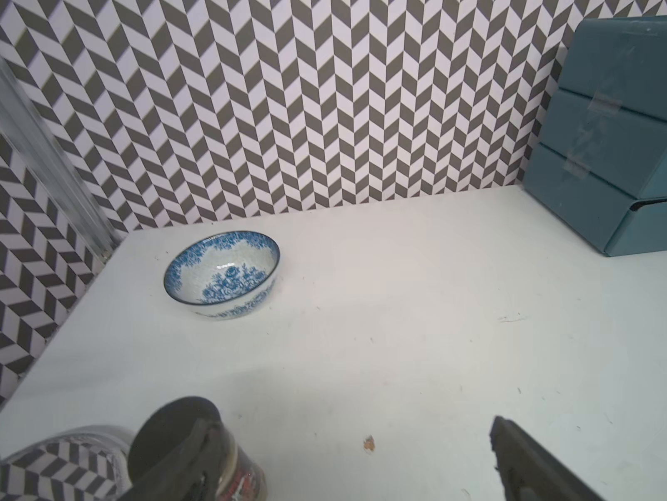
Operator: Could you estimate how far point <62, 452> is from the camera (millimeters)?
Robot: approximately 229 millimeters
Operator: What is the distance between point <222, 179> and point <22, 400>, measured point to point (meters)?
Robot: approximately 0.333 meters
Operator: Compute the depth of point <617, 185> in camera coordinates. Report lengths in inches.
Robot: approximately 14.1 inches
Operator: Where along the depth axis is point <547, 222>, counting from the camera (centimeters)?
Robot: approximately 44.7 centimeters
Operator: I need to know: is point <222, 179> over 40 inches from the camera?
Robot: nope
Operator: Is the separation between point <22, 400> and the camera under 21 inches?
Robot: yep
